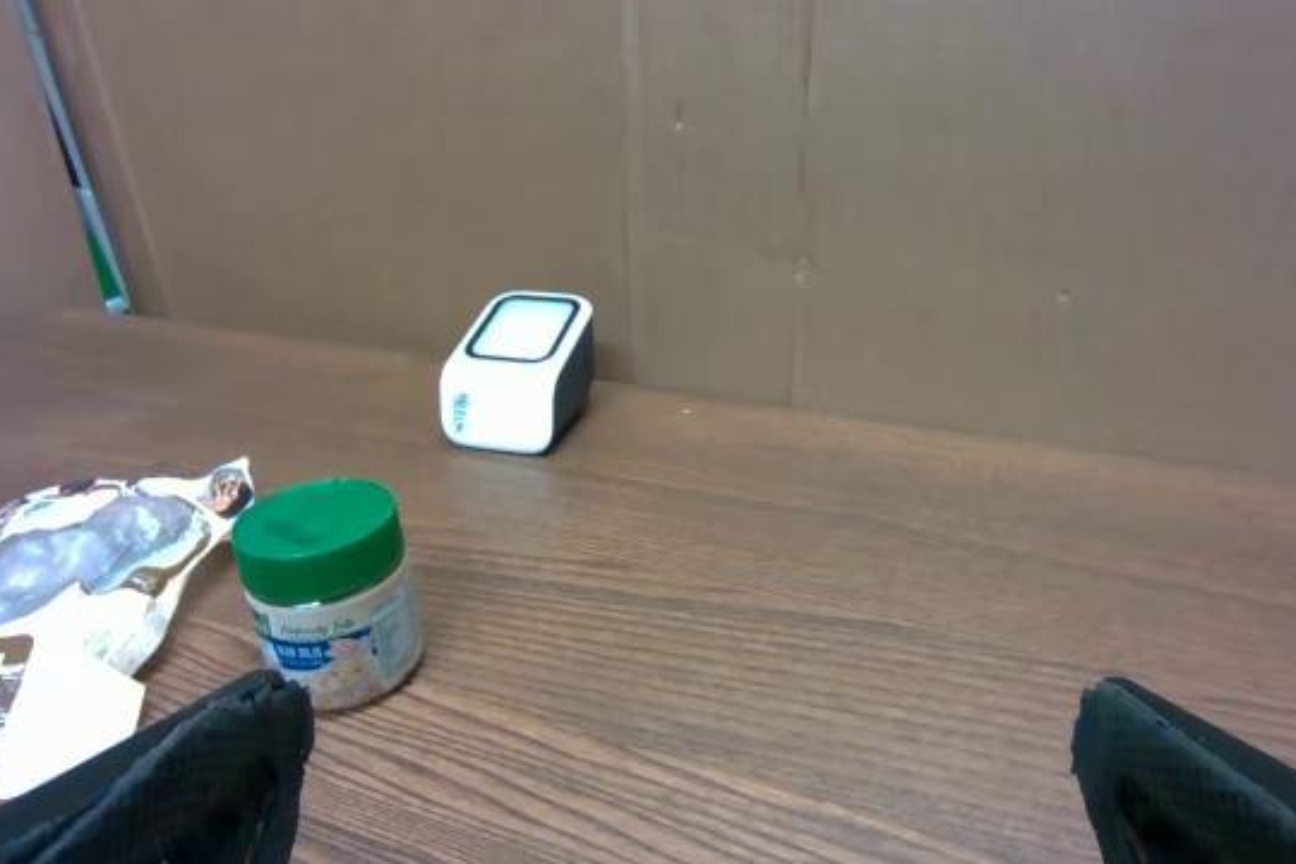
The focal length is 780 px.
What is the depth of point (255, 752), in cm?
8.3
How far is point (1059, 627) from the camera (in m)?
0.40
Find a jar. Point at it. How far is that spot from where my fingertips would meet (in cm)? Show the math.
Where the fingertips would meet: pixel (706, 714), depth ≈ 9.5 cm
Jar: pixel (327, 579), depth ≈ 31.1 cm
Ahead = object depth − fingertip depth = 31.1 − 9.5 = 21.6 cm
Right of the fingertips ≈ -15.2 cm
Down from the fingertips ≈ 2.6 cm
Straight-line distance = √(ahead² + right² + down²) = √(21.6² + (-15.2)² + 2.6²) = 26.5 cm
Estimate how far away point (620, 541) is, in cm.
46.8
